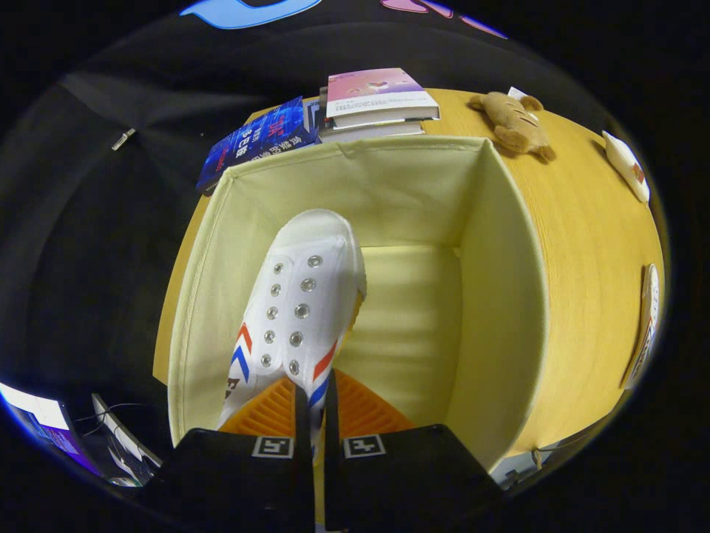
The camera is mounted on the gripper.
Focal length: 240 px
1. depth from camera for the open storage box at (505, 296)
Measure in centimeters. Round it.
I'd estimate 13 cm.
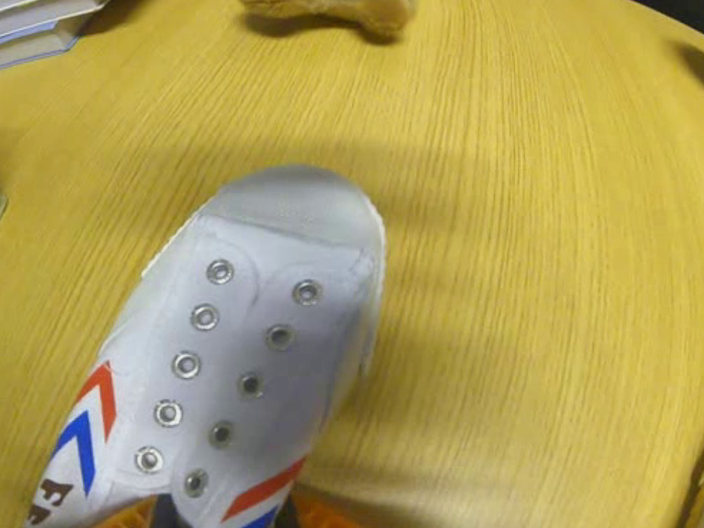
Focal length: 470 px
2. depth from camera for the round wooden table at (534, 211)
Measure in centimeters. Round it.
I'd estimate 22 cm.
